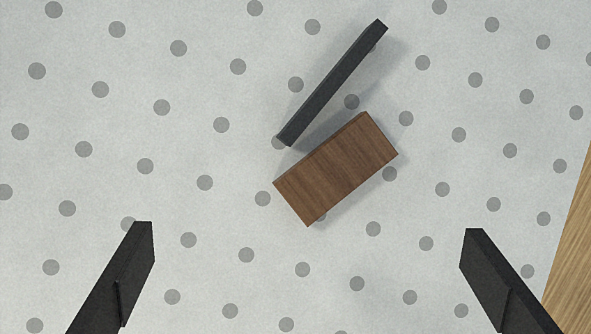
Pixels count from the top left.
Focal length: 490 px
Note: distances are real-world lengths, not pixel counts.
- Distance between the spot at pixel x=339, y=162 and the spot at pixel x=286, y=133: 0.036 m
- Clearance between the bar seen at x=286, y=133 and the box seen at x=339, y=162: 0.012 m
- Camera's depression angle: 83 deg
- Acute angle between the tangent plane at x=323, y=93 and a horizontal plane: 0 deg
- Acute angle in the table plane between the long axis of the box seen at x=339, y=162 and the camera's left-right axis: 38 deg
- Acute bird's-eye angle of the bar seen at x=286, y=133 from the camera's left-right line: 50 deg
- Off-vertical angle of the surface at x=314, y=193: 90 deg
